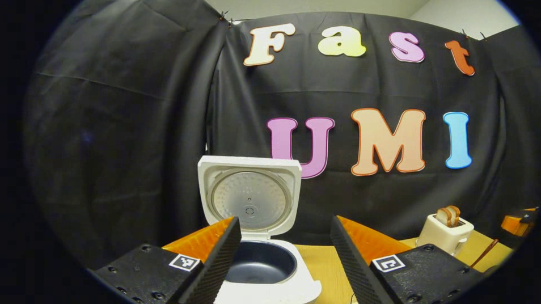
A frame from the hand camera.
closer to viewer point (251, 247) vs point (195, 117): point (251, 247)
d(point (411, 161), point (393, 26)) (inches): 33
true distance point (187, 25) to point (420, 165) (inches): 51
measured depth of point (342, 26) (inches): 26
